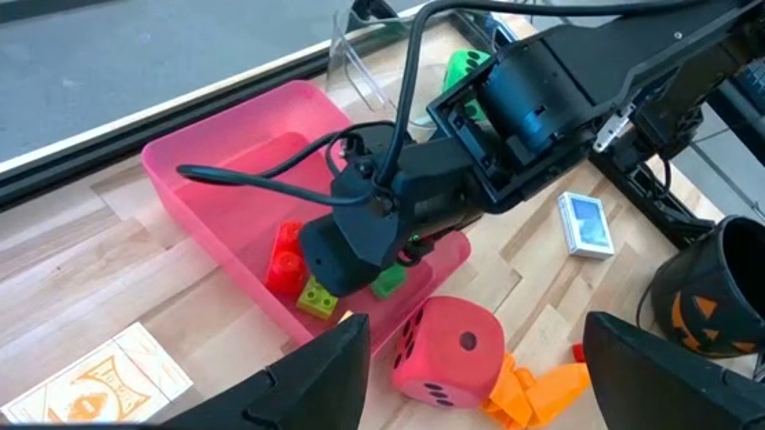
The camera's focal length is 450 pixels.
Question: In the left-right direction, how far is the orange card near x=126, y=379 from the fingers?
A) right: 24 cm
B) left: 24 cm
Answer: B

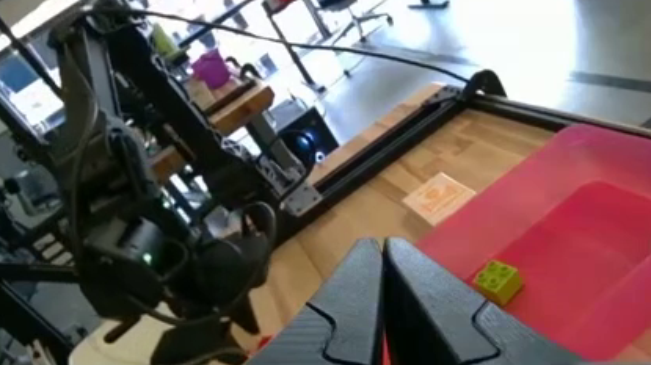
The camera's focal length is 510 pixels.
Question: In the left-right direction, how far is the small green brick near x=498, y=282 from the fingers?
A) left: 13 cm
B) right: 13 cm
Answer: B

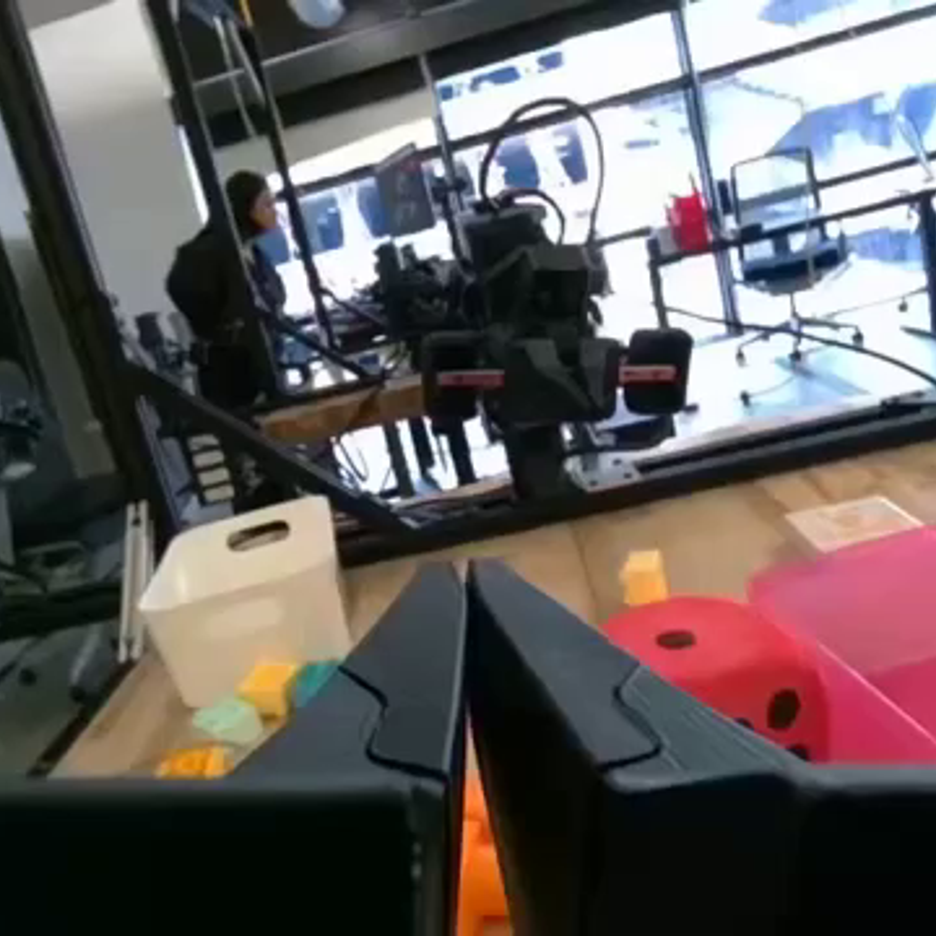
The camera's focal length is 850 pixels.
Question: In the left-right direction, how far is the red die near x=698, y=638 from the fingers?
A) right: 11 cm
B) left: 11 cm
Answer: A

